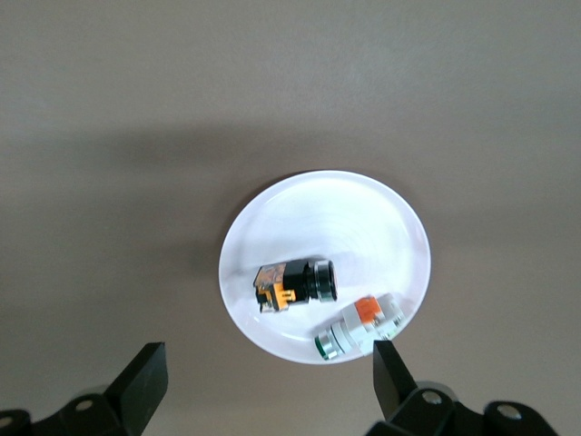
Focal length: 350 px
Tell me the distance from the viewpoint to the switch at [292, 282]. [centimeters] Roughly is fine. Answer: It's roughly 29 cm from the lens.
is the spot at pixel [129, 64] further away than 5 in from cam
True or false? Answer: true
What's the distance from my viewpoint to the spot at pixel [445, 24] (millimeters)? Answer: It's 268 mm away.
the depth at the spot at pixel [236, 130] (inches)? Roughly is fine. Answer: 11 in, roughly.
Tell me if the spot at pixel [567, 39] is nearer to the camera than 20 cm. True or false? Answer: false
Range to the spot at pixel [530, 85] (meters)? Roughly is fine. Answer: Roughly 0.28 m from the viewpoint.
